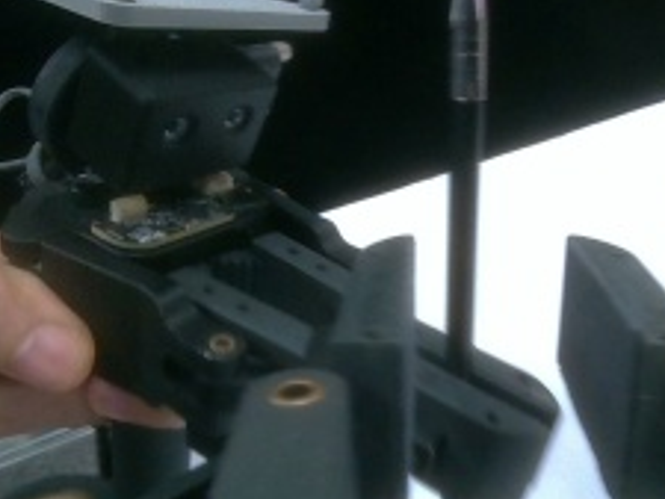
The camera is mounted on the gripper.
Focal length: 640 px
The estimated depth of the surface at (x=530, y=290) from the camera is 37 centimetres.
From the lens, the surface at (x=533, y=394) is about 13 centimetres away.
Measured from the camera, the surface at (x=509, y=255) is 40 centimetres away.
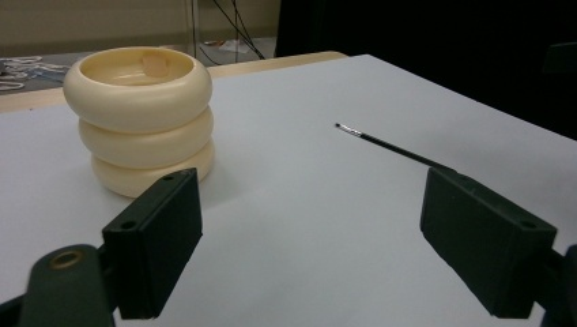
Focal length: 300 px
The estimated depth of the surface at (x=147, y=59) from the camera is 26 centimetres.
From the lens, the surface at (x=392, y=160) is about 34 centimetres away.
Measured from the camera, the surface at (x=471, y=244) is 8 centimetres away.
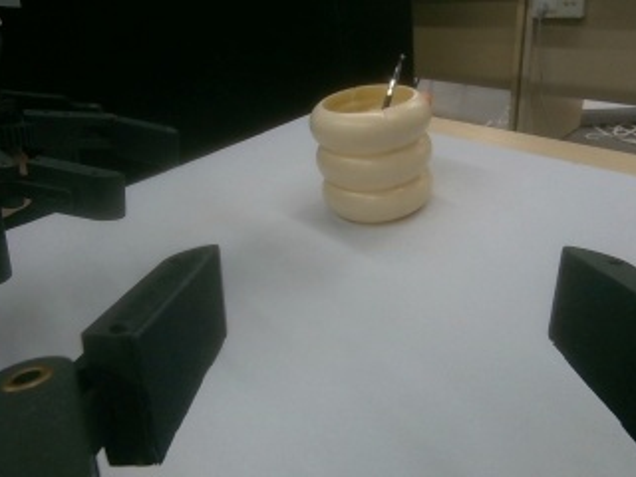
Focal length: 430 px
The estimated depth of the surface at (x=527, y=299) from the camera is 28 centimetres.
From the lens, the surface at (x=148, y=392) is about 7 centimetres away.
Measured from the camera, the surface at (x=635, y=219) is 33 centimetres away.
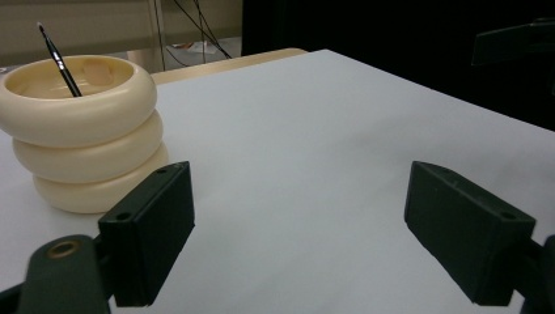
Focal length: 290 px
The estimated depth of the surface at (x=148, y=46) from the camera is 151 centimetres.
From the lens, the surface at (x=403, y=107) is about 44 centimetres away.
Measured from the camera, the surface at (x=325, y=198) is 27 centimetres away.
